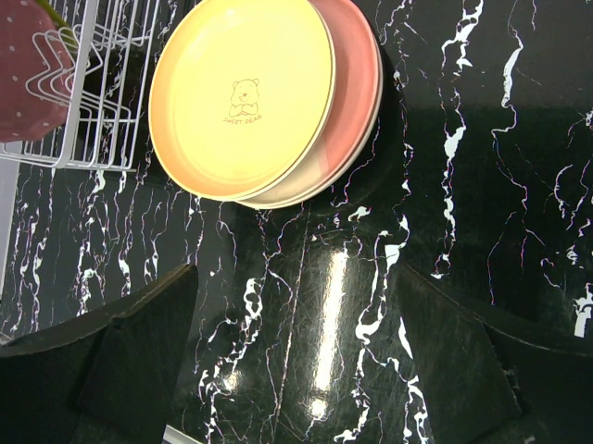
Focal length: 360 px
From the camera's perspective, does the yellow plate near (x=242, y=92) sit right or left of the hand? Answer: left
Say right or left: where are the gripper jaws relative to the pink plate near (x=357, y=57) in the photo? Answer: left
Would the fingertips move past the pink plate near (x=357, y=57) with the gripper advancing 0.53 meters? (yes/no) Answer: Yes
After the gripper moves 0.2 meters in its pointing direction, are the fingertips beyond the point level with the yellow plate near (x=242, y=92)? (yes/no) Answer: No
